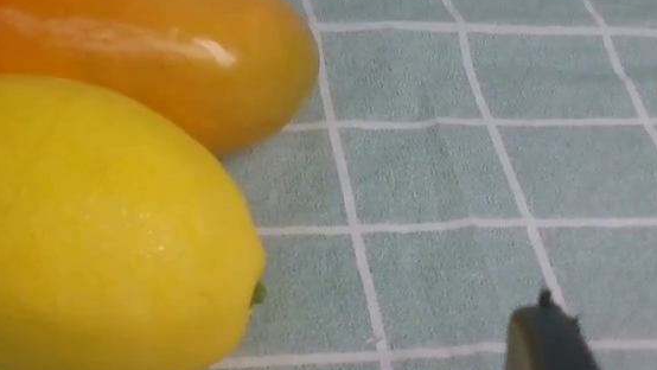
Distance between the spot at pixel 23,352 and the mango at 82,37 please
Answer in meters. 0.079
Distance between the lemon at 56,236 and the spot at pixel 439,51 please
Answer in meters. 0.176
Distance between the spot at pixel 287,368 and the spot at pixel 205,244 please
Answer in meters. 0.054
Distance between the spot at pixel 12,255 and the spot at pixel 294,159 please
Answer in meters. 0.118
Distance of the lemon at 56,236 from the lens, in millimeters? 200
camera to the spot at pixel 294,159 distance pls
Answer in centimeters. 30.3
